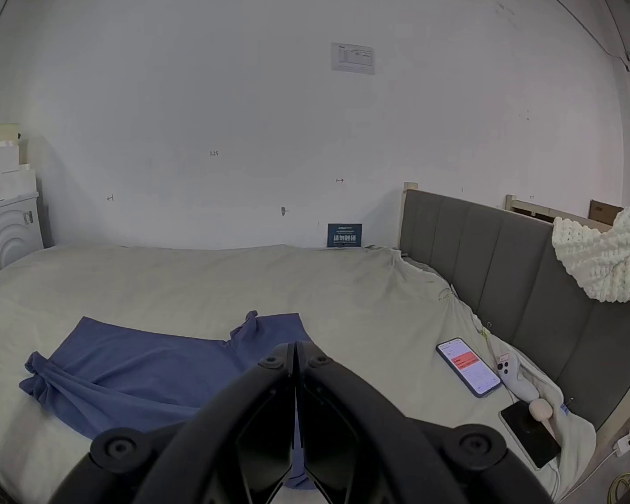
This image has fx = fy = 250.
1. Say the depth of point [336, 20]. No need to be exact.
90 cm
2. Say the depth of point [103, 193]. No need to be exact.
103 cm
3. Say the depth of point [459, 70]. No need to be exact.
103 cm
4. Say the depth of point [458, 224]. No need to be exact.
72 cm
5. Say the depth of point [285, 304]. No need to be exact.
69 cm
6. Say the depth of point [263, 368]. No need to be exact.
8 cm
